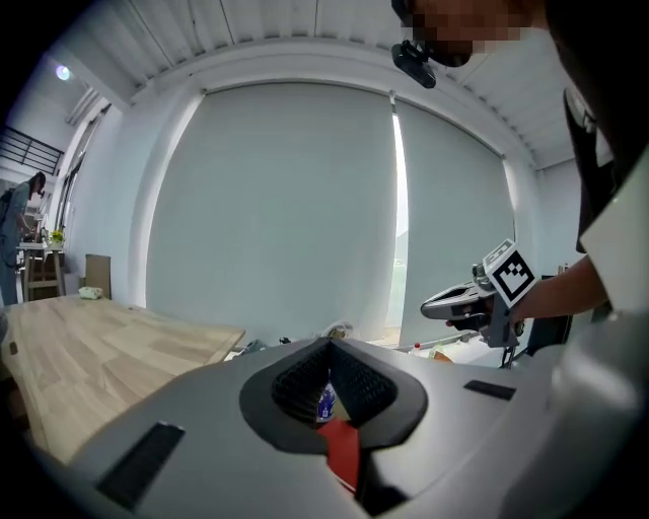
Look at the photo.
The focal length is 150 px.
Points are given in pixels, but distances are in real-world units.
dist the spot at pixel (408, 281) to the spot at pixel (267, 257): 887 mm
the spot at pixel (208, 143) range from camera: 769 mm
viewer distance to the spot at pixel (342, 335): 886 mm
